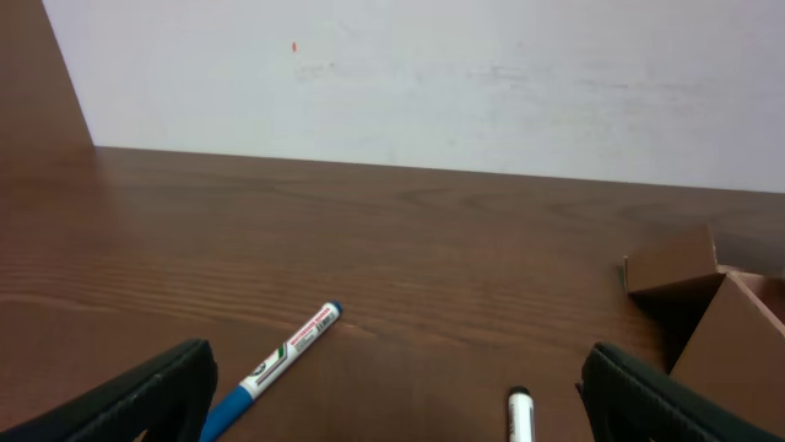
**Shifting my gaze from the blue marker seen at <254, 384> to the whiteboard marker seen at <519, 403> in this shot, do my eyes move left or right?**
right

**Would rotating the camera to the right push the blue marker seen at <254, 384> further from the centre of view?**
yes

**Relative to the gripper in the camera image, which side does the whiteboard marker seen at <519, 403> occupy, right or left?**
right

